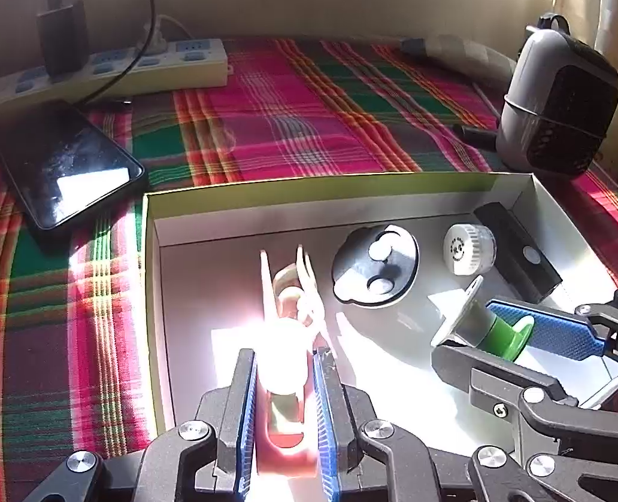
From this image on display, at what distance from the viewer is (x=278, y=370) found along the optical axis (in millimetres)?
107

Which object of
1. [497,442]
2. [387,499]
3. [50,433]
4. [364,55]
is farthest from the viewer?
[364,55]

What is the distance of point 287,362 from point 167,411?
47mm

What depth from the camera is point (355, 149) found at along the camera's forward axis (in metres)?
0.257

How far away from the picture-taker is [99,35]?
328 millimetres

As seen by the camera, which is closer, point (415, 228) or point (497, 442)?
point (497, 442)

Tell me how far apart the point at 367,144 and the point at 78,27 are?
27.3 centimetres

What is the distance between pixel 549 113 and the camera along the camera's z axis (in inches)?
9.13

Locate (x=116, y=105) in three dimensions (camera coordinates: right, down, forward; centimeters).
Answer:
(-16.0, -12.5, 26.4)

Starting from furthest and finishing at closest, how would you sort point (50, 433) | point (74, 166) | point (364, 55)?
point (364, 55)
point (74, 166)
point (50, 433)

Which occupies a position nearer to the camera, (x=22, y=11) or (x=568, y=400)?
(x=568, y=400)

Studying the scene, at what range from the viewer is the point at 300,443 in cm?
9.5

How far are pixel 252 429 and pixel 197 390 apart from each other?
0.179 ft

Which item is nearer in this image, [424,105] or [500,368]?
[500,368]

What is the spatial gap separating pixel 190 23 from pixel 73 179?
29.4cm

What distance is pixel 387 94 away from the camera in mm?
344

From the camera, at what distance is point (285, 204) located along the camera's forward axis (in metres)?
0.178

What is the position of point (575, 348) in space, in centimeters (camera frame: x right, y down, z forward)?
(10.9, 3.8, 11.8)

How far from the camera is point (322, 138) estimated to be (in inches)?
10.14

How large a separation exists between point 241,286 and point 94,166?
0.126 meters

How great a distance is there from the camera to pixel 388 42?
0.465 m

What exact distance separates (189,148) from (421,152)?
0.568 feet

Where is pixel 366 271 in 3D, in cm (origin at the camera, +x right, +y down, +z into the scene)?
(2.6, 0.9, 16.5)
